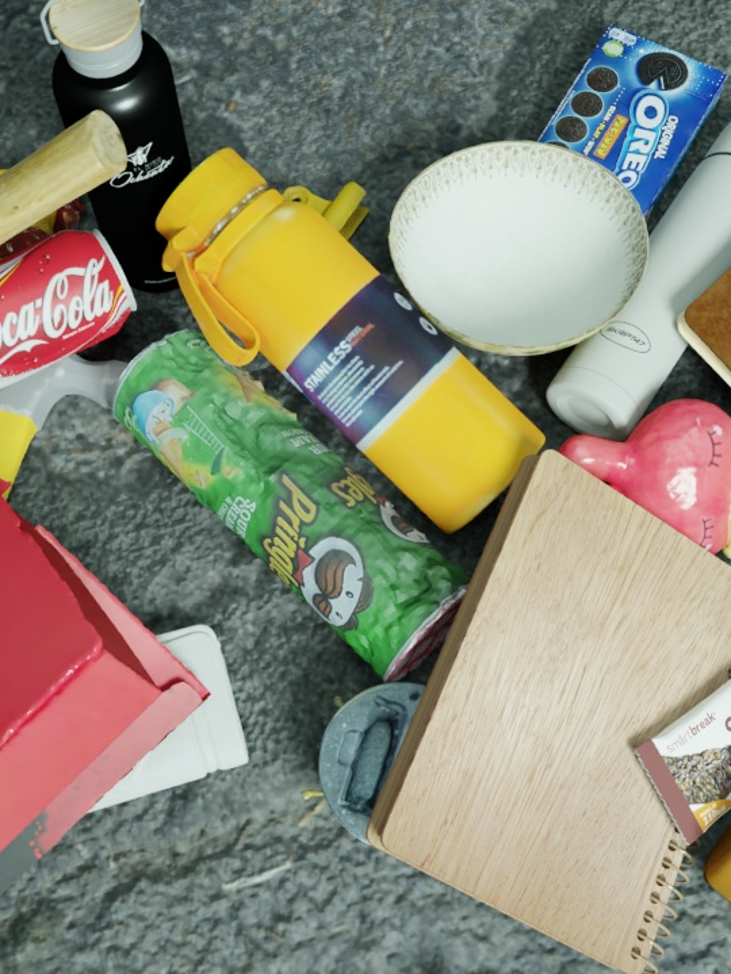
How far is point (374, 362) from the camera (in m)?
0.626
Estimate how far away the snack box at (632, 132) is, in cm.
77.0
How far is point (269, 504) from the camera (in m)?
0.638
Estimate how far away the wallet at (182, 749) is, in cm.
65.7
